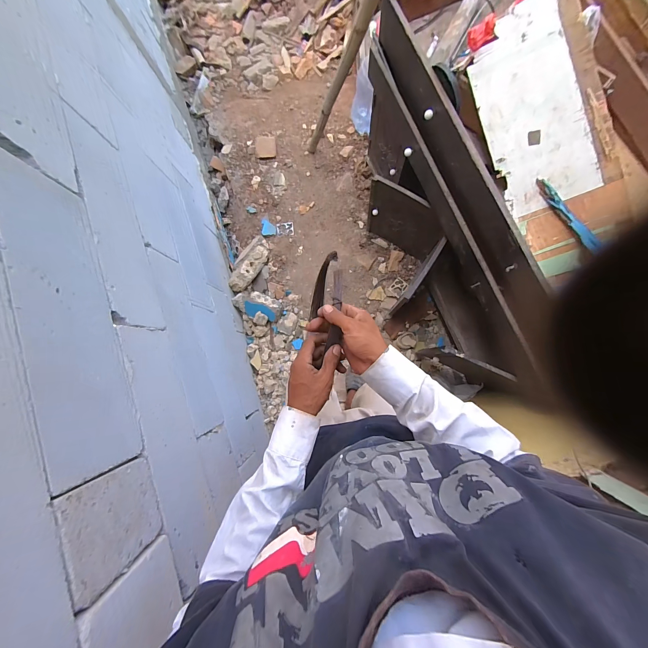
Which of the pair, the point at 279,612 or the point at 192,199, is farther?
the point at 192,199

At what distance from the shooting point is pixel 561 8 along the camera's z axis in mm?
731

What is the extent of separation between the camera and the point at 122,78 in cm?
113.5

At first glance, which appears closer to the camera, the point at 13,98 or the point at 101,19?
the point at 13,98

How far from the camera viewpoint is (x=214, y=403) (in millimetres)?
997

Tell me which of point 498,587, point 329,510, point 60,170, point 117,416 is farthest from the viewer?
point 60,170

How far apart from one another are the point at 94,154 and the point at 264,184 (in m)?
1.09

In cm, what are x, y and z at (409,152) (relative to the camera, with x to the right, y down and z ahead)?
(30.8, -61.5, 101.8)

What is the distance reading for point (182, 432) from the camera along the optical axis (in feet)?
2.50

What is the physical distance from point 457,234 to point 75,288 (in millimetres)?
1045

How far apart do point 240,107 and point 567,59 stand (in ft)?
6.24

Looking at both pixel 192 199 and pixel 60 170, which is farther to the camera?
pixel 192 199

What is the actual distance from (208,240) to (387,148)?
3.359ft

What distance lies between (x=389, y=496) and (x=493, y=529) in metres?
0.08

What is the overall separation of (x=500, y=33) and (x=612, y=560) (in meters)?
1.16

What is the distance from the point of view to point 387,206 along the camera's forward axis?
128.2 cm

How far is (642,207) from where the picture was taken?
90.4 cm

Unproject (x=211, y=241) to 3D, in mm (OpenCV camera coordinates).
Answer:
(-626, -465, 1610)

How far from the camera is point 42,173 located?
58.5 centimetres

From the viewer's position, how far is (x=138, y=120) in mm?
1159

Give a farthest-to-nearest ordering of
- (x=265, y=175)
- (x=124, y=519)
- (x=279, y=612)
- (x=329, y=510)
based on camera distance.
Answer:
1. (x=265, y=175)
2. (x=124, y=519)
3. (x=329, y=510)
4. (x=279, y=612)

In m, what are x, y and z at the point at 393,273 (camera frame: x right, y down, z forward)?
(0.381, -0.276, 1.551)

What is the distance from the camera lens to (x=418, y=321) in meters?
1.56
